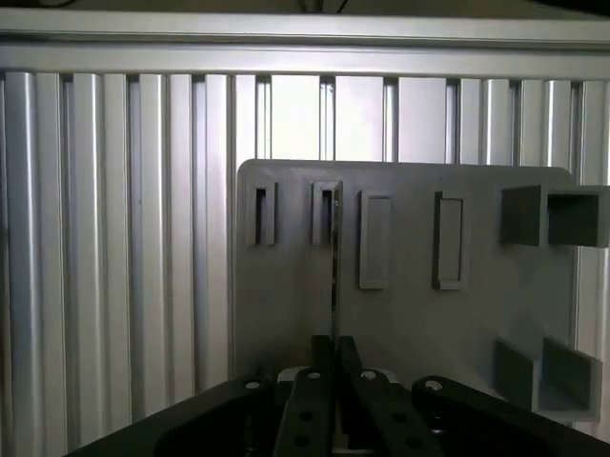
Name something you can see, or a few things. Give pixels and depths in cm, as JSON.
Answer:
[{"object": "slotted holder", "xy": [325, 213], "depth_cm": 20.7}, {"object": "grey fixture plate", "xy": [409, 315], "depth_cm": 23.0}]

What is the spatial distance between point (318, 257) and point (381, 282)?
40 mm

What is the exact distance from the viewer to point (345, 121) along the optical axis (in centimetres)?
23.3

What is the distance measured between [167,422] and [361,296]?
0.160m

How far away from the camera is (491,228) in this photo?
229 millimetres

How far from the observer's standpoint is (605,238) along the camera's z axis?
0.194 metres

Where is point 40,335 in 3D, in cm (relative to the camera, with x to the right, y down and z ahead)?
(-16.4, 6.4, 23.1)

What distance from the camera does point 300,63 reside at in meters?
0.231

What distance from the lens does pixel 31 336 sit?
23.1 cm

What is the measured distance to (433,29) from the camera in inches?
9.12

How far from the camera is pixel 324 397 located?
0.313ft

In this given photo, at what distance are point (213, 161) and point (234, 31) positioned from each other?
0.080 m

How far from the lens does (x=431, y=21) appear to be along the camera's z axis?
0.232m

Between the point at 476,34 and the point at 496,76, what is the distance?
2.9 centimetres

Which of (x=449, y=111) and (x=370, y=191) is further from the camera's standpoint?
(x=449, y=111)

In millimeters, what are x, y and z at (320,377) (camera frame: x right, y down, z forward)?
(5, 43, 110)
